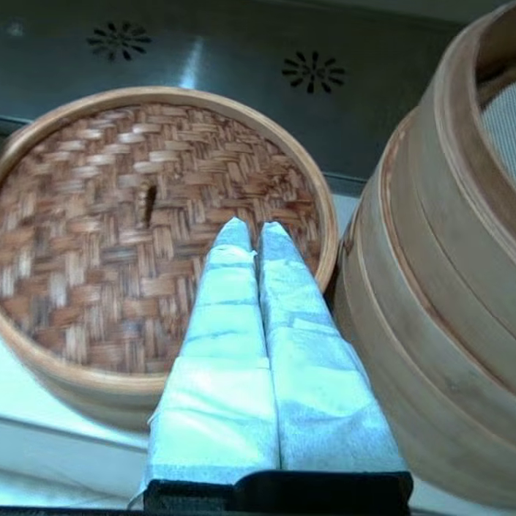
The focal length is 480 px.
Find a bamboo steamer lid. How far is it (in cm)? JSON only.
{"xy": [118, 185], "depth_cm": 35.4}
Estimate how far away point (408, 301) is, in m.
0.254
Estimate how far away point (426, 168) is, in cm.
22.6
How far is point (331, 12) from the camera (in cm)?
65.6
